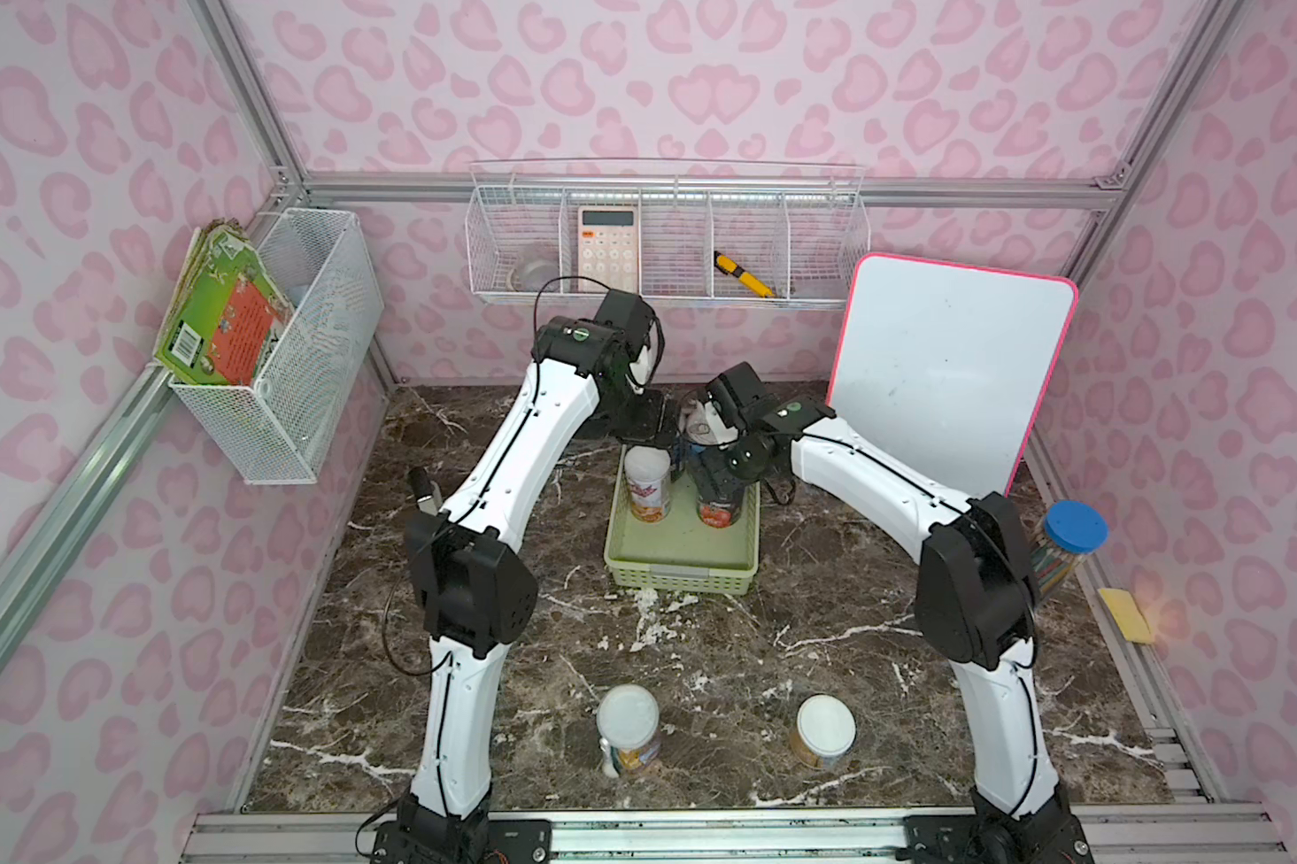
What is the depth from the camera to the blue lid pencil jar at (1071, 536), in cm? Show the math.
True span ≈ 8.8 cm
Edges: (1055, 568), (1087, 504)
Apparent span = √((1087 − 1055)² + (568 − 504)²) = 72 px
Focal length ≈ 660 px
Depth = focal length × true span / apparent span = 660 × 8.8 / 72 = 80.7 cm
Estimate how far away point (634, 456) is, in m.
0.969
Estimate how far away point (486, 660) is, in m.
0.593
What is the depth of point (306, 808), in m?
0.790
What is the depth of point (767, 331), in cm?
119.6
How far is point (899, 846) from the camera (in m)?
0.770
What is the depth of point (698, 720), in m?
0.847
